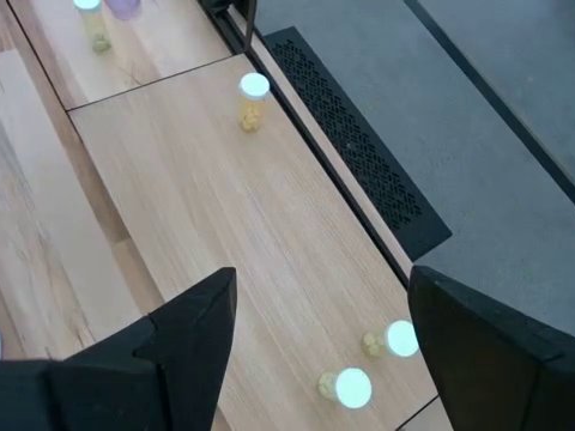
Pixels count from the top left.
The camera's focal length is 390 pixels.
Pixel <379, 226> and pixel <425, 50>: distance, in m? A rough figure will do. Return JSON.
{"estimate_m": 1.68}

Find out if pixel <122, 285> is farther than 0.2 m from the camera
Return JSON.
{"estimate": true}

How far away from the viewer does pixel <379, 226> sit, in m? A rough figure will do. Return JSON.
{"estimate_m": 0.43}

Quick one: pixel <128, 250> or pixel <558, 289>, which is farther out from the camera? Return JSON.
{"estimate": "pixel <558, 289>"}

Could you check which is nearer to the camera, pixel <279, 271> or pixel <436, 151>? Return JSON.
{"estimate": "pixel <279, 271>"}

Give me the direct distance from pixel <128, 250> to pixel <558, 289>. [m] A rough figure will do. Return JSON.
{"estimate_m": 1.60}

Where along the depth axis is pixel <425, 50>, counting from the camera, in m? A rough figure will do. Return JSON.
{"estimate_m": 1.81}

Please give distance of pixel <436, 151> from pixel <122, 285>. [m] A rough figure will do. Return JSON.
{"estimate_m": 1.48}

